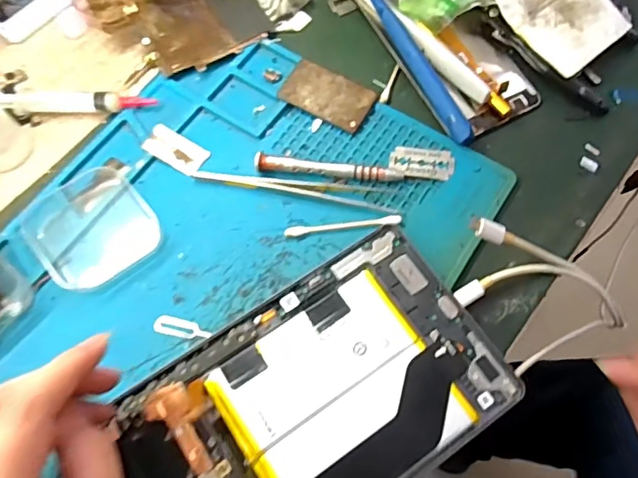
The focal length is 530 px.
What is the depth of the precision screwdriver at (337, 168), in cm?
33.7
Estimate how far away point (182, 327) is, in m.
0.302
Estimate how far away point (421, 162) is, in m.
0.343
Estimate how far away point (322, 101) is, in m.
0.359
